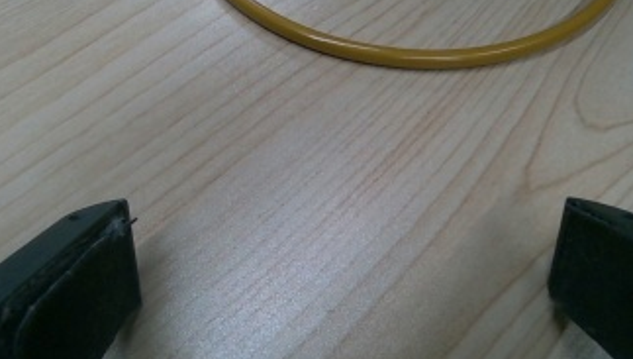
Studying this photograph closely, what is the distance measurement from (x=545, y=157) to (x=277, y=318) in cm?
8.1

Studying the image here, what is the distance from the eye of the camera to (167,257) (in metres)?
0.099

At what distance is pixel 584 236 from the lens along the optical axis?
74 mm

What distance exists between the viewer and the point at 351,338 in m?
0.093

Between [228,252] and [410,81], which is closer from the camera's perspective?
[228,252]

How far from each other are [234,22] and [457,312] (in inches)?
4.12

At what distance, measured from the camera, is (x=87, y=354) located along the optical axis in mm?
68

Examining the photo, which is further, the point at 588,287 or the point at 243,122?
the point at 243,122

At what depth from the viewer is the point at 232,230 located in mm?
103

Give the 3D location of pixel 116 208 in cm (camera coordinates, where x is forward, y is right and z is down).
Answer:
(7.6, -3.7, 0.5)

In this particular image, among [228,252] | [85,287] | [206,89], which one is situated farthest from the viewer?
[206,89]

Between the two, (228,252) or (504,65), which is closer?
(228,252)

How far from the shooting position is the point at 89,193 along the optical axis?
0.348 ft

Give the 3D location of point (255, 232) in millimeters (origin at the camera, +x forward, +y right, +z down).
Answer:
(103, -15, 13)

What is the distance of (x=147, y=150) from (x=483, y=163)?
89 mm

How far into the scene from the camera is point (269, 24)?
0.130 metres

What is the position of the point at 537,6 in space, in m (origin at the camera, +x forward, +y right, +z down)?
(0.139, 0.070, -0.055)

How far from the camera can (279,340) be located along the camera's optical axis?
92 mm

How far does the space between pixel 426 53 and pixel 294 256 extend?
0.070 metres

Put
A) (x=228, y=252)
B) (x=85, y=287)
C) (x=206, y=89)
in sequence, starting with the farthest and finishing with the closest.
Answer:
(x=206, y=89) → (x=228, y=252) → (x=85, y=287)

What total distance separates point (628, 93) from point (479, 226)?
0.208ft

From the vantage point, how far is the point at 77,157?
0.111 m

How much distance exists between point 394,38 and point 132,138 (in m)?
0.082
